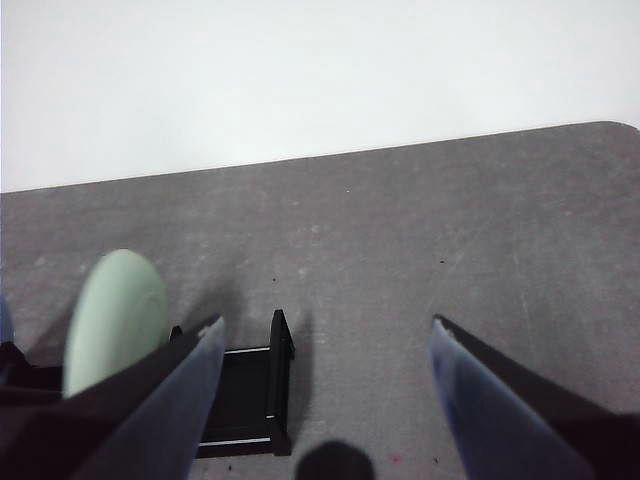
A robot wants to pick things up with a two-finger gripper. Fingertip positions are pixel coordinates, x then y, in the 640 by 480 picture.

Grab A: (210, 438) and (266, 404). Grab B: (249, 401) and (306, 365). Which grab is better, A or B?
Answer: B

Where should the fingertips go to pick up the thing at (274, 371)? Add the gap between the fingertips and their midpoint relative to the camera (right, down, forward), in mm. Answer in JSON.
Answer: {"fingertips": [[264, 376], [295, 373]], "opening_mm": 32, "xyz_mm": [-48, 136, 452]}

